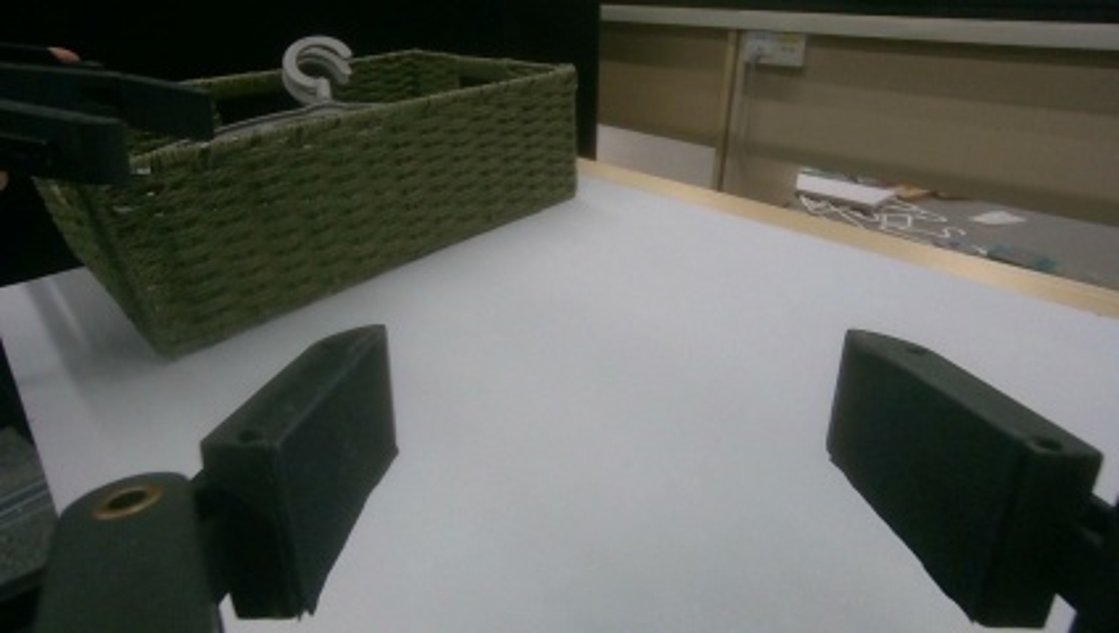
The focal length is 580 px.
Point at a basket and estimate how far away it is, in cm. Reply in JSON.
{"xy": [257, 217], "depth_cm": 35.7}
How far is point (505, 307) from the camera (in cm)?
39.4
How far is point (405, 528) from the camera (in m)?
0.242
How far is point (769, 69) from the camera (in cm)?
164.0
